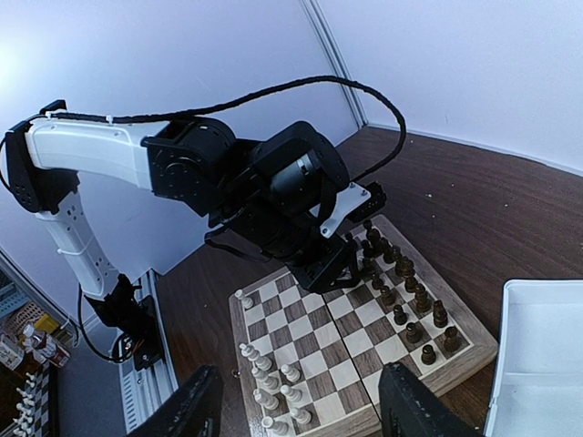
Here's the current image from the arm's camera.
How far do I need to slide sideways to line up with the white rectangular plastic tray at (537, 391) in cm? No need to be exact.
24 centimetres to the right.
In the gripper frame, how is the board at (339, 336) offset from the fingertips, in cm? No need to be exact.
In the end effector's own frame, reaching the board at (339, 336) takes a move of 5 centimetres to the right, 19 centimetres down and 20 centimetres forward.
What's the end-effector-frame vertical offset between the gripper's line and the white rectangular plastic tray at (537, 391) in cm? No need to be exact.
The white rectangular plastic tray at (537, 391) is 16 centimetres down.
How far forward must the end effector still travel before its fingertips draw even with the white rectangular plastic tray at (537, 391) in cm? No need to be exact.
6 centimetres or so.
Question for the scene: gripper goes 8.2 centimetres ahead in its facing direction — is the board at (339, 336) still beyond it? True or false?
True
